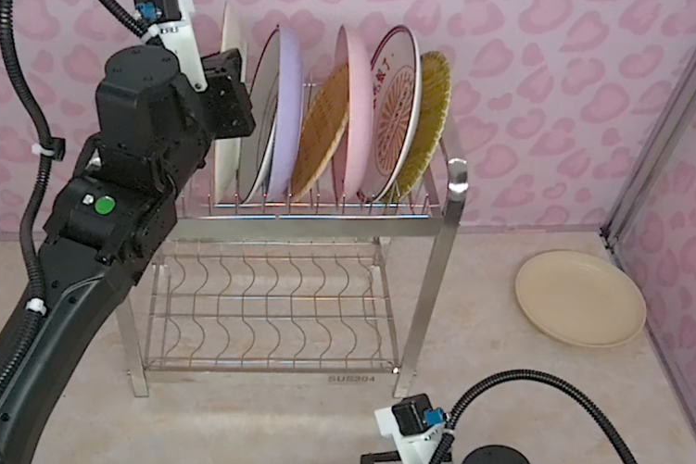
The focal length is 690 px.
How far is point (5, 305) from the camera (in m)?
1.143
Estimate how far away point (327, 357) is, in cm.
101.8
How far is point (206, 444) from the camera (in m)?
0.977
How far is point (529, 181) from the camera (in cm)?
119.1
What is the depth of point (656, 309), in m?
1.168
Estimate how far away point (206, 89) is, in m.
0.619
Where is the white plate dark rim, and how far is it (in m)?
(262, 182), 0.740 m
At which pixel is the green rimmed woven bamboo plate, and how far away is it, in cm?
(436, 102), 72.6 cm
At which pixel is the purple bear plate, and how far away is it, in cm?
(291, 87), 69.9 cm
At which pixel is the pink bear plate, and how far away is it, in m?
(348, 181), 0.744 m
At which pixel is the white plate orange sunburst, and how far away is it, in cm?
(394, 74), 82.3 cm
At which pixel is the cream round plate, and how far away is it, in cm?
(582, 300), 116.5 cm
